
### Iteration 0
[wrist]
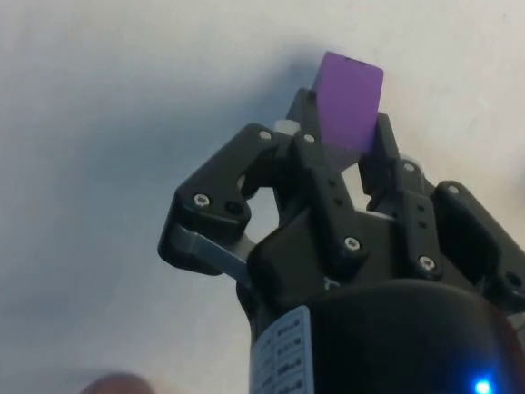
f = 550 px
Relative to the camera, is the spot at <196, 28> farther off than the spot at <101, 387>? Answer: No.
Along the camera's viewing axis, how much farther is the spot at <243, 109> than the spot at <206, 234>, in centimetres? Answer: Close to 13.6 cm.
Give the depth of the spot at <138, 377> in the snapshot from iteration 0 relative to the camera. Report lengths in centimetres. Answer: About 39.7 cm from the camera.

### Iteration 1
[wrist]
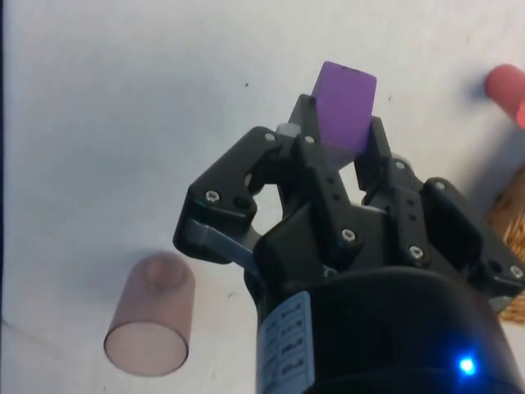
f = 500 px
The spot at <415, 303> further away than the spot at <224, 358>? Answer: No.
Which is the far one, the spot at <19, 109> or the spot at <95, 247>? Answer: Probably the spot at <95, 247>.

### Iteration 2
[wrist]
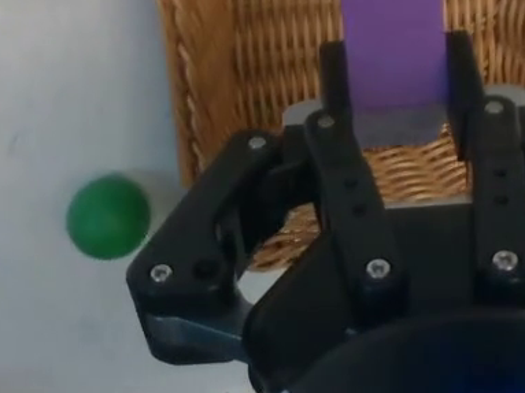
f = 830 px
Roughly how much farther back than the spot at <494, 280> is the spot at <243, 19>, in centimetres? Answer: By about 26.0 cm.
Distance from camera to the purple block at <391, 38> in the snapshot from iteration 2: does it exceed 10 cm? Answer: Yes.
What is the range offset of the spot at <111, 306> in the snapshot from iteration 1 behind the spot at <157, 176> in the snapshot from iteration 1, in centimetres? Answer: About 8.3 cm.

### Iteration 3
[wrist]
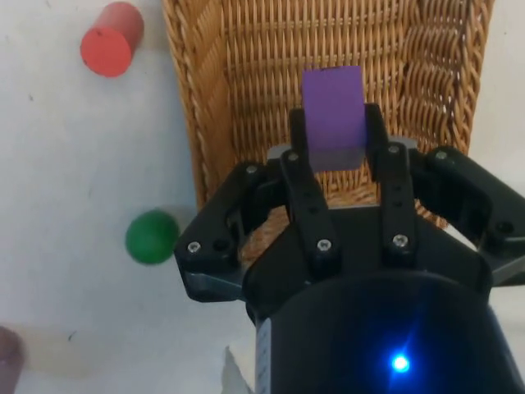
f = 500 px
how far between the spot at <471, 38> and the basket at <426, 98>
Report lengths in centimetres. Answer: They're about 5.8 cm apart.
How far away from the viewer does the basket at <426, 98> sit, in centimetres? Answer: 35.3 cm or so.
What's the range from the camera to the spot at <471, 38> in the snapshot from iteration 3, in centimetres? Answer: The spot at <471, 38> in the snapshot from iteration 3 sits about 30.2 cm away.
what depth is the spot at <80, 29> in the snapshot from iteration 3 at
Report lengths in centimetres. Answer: It's 34.1 cm away.

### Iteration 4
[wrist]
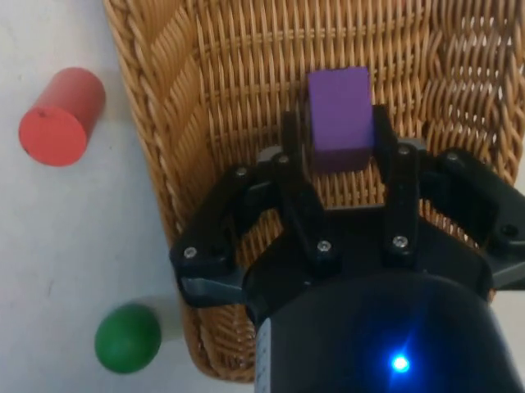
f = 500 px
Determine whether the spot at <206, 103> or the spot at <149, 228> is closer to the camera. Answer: The spot at <206, 103>, it seems.
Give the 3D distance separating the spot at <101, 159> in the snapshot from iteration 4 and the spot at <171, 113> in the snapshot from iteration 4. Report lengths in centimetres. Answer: Looks like 8.7 cm.
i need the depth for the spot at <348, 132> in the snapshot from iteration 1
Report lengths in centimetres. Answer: 21.6 cm from the camera.
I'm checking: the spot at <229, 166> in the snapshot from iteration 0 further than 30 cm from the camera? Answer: No.
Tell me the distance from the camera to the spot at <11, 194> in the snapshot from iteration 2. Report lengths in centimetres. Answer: Depth: 45.8 cm.
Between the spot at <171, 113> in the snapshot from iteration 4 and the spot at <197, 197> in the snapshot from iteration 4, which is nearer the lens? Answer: Should be the spot at <171, 113> in the snapshot from iteration 4.
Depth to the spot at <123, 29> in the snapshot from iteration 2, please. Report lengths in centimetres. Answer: I'd say 40.8 cm.
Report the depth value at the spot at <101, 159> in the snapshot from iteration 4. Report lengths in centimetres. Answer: That's 29.7 cm.
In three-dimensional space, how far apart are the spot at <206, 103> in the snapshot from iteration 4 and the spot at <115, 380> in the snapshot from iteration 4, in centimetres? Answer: The distance is about 23.8 cm.
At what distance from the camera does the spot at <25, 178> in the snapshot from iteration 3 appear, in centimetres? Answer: 39.8 cm.
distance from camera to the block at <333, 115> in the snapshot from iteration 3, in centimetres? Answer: The block at <333, 115> in the snapshot from iteration 3 sits about 20.6 cm away.
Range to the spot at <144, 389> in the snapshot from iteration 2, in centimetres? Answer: Its depth is about 54.7 cm.
